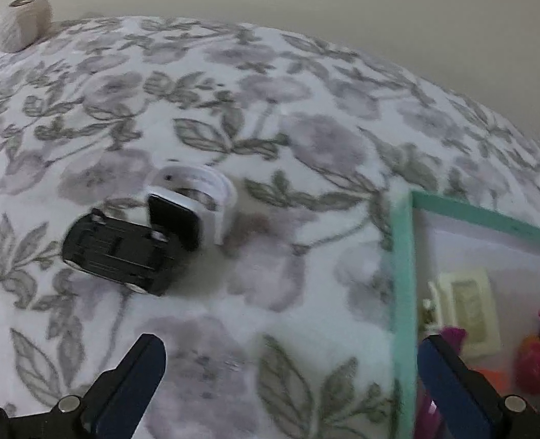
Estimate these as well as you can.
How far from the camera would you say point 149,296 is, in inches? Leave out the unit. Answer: 6
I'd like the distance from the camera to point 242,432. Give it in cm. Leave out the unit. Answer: 13
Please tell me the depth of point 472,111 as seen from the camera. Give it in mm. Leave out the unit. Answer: 314
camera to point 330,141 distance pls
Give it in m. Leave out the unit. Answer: 0.24
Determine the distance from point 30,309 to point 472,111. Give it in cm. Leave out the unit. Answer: 47
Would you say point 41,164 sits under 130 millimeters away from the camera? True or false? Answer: False.
